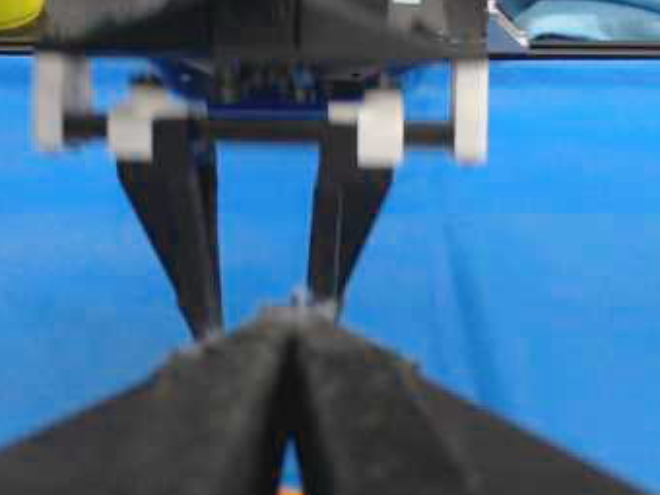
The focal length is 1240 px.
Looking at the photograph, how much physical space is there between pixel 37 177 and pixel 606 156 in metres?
0.331

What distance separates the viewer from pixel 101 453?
0.256ft

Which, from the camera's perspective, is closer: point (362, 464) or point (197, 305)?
point (362, 464)

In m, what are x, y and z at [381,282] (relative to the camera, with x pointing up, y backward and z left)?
(-0.018, -0.625, -0.026)

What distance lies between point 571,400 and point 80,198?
293mm

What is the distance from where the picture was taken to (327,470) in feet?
0.266

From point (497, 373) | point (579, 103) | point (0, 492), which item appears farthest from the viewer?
point (579, 103)

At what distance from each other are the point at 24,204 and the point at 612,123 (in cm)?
35.8

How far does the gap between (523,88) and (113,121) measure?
1.480 feet

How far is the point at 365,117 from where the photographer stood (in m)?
0.396

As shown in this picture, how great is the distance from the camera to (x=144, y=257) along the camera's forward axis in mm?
639

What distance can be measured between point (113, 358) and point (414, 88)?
24.5cm

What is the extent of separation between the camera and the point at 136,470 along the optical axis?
0.246ft

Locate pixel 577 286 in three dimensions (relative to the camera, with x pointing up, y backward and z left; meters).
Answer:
(-0.020, -0.630, -0.125)

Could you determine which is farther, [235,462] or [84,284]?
[84,284]

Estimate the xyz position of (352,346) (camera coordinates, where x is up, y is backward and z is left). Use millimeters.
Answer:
(-9, -108, -2)

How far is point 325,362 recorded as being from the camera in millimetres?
102

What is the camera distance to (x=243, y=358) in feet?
0.343

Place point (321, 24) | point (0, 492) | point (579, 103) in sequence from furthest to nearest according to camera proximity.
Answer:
1. point (579, 103)
2. point (321, 24)
3. point (0, 492)

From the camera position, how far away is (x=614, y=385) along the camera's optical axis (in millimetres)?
568

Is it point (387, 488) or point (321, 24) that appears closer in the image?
point (387, 488)

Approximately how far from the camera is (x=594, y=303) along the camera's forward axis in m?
0.617

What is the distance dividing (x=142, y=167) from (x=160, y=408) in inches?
12.72
